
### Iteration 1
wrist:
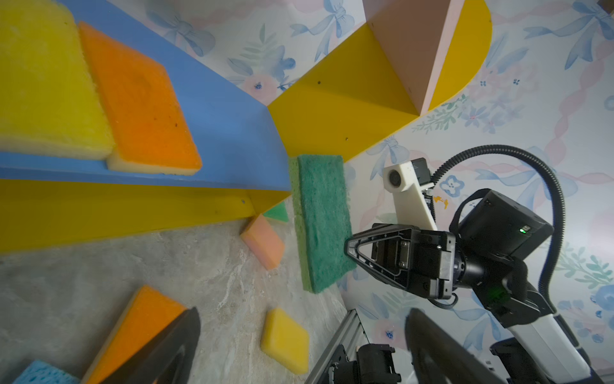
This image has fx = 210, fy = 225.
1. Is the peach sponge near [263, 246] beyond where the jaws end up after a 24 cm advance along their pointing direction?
Yes
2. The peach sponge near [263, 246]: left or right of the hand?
Left

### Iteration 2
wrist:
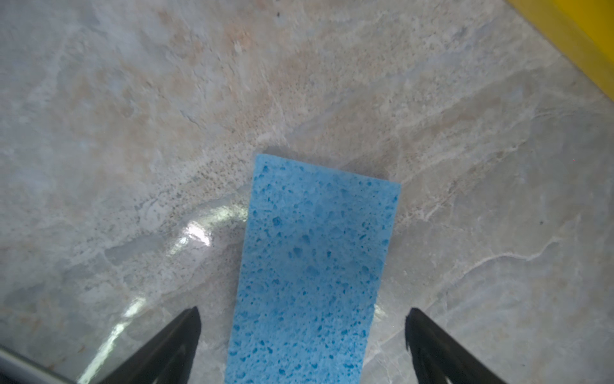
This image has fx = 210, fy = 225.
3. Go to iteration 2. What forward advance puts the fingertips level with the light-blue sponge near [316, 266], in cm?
2.1 cm
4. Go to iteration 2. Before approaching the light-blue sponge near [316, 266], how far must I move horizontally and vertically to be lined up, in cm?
Right by 0.8 cm, up by 1.0 cm
